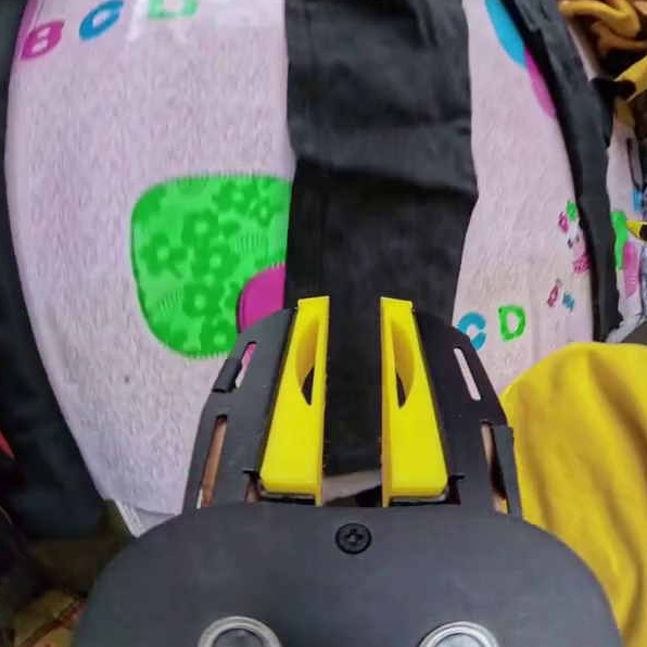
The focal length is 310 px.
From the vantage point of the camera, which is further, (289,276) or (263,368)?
(289,276)

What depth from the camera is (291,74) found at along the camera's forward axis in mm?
183

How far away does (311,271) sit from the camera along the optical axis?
0.685 feet

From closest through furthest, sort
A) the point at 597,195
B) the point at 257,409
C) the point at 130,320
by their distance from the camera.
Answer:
the point at 257,409 → the point at 130,320 → the point at 597,195

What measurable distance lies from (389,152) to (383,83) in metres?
0.063

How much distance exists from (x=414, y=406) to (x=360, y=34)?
29.4 cm

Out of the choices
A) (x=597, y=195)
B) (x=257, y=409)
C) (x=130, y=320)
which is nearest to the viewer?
(x=257, y=409)

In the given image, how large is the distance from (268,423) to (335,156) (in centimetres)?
19.3

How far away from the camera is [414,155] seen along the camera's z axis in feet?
0.722

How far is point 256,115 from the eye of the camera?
0.605 feet

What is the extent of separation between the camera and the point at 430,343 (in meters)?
0.098

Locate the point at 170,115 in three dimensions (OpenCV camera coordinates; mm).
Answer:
(-106, -138, 163)

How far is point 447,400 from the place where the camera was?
80 mm

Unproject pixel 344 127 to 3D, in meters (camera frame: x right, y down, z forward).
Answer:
(0.014, -0.146, 0.200)

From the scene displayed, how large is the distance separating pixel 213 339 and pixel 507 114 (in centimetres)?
36.1

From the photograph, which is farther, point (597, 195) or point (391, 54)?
point (597, 195)

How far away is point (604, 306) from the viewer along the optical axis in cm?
34.4

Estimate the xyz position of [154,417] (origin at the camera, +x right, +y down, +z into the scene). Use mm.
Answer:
(-110, 61, 177)

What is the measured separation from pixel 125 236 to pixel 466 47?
1.192ft

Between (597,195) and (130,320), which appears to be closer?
(130,320)

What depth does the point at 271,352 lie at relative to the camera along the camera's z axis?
3.85 inches

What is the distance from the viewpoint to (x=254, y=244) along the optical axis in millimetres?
193

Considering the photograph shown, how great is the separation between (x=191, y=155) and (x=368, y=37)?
0.187 meters
